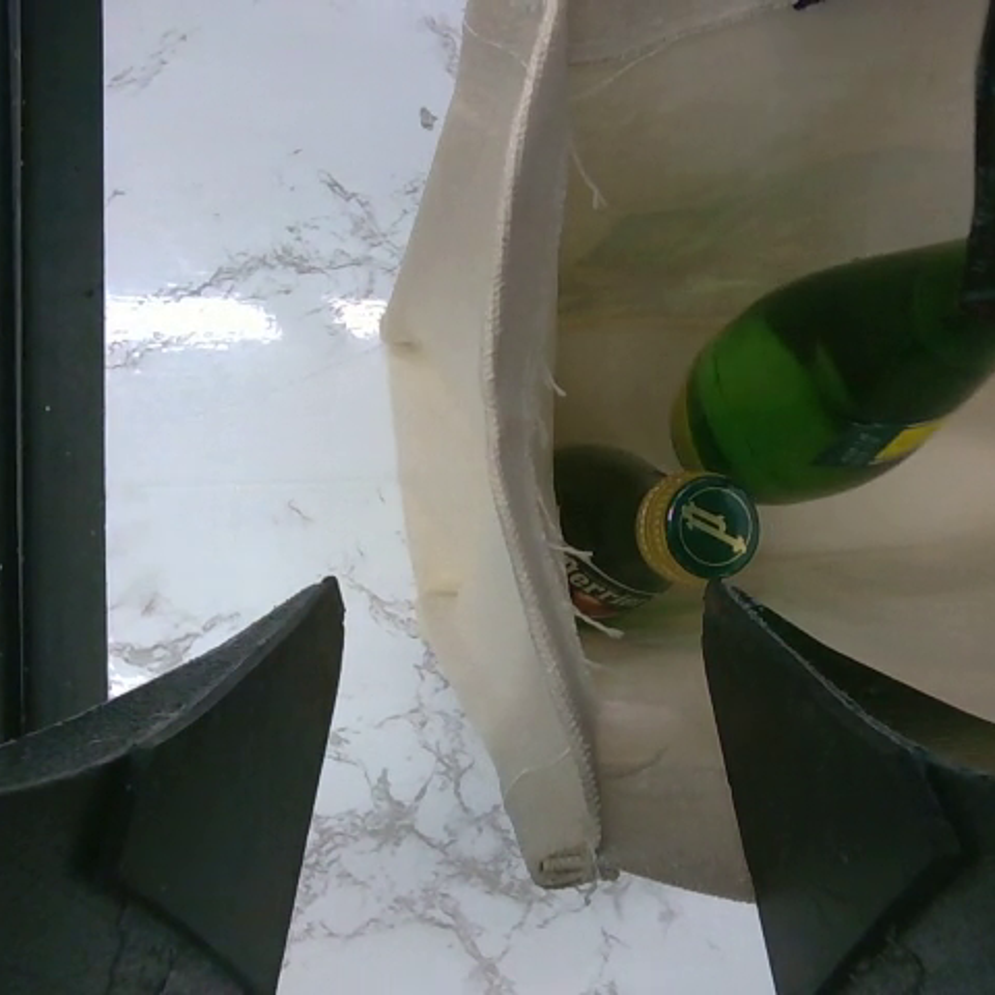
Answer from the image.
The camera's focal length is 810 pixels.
In cm, what is the displacement from the camera's optical center to the green Perrier bottle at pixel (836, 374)? Use the axes x right, y down, z forward.

7.8, -3.2, 20.7

